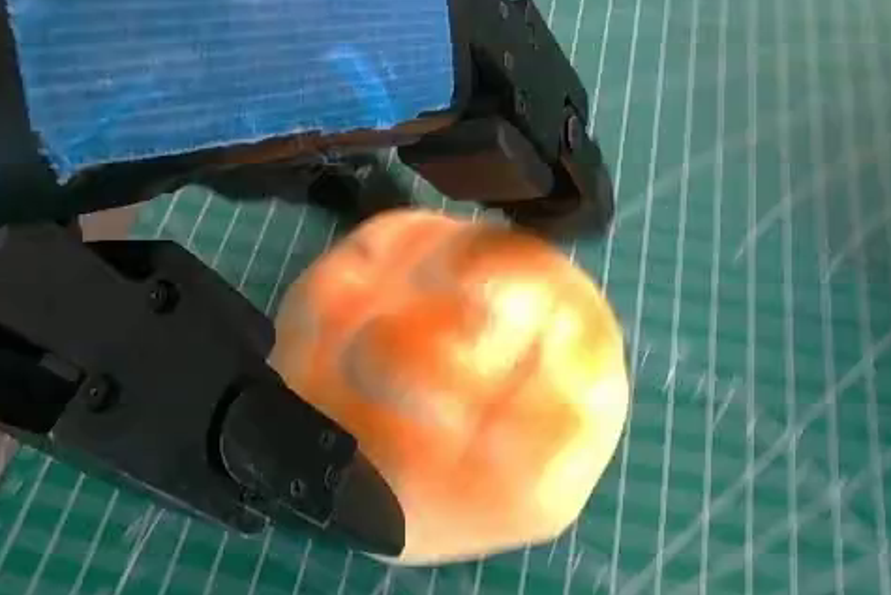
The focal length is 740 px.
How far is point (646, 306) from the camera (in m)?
0.194
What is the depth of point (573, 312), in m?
0.147
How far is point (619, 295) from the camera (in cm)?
19.6
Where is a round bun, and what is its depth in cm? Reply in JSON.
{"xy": [447, 336], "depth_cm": 14.0}
